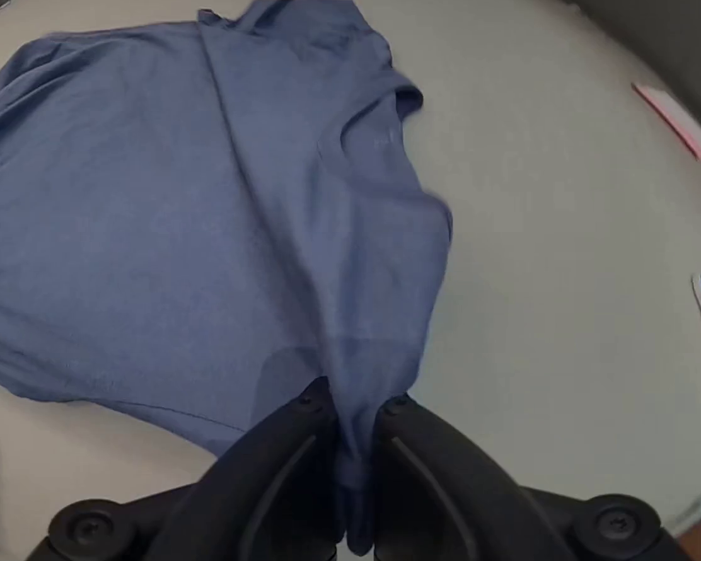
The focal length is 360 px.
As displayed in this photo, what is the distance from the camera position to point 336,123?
0.885 feet

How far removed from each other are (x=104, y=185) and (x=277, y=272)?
0.163m

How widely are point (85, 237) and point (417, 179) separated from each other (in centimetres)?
24.7

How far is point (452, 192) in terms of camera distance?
277 mm

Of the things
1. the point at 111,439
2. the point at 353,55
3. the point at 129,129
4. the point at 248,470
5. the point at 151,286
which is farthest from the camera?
the point at 353,55

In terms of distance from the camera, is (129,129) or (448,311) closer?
(448,311)

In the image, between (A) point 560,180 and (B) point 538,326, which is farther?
(A) point 560,180

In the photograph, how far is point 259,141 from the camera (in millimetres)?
245

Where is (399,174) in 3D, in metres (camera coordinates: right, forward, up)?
(0.037, 0.257, 0.078)

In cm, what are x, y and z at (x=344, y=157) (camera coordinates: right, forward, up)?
(-0.4, 25.1, 9.0)

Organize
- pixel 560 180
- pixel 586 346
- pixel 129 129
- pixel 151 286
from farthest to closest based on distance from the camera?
pixel 560 180 → pixel 129 129 → pixel 586 346 → pixel 151 286

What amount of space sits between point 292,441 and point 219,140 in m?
0.248

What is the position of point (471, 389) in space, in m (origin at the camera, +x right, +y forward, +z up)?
(0.072, 0.202, -0.066)

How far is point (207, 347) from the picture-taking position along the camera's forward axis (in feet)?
0.596

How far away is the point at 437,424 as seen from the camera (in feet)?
0.275

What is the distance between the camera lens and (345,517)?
0.089 metres

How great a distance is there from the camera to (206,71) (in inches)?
11.94

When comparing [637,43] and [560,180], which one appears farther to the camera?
[637,43]

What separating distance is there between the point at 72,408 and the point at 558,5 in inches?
51.39

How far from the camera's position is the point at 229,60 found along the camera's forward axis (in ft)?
1.012

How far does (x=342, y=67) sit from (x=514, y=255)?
0.250 meters

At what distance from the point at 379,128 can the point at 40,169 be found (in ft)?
0.994

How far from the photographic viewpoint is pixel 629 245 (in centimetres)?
27.2
